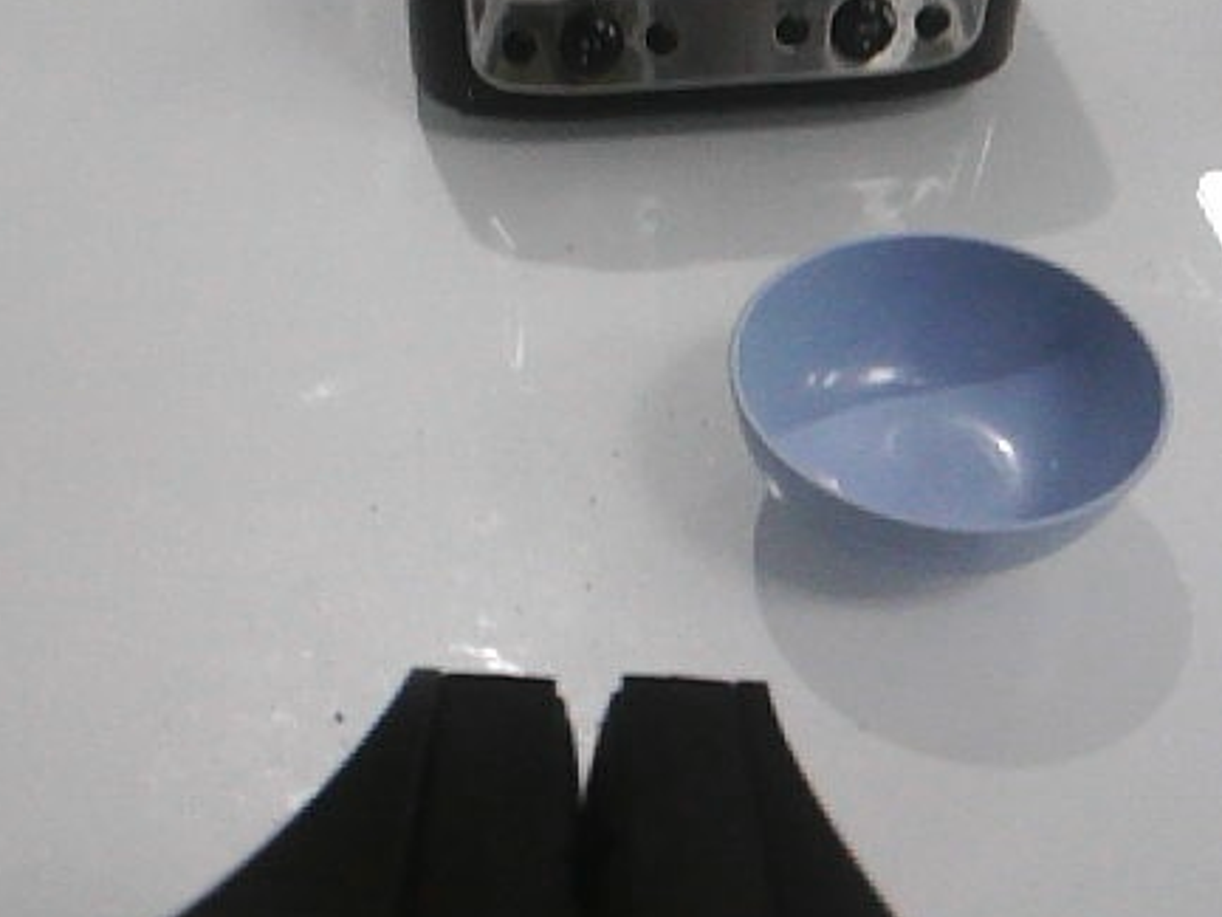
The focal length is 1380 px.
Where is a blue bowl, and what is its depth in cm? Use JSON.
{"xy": [955, 399], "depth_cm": 48.6}
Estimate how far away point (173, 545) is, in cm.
46.3
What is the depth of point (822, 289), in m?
0.473
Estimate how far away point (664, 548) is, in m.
0.457
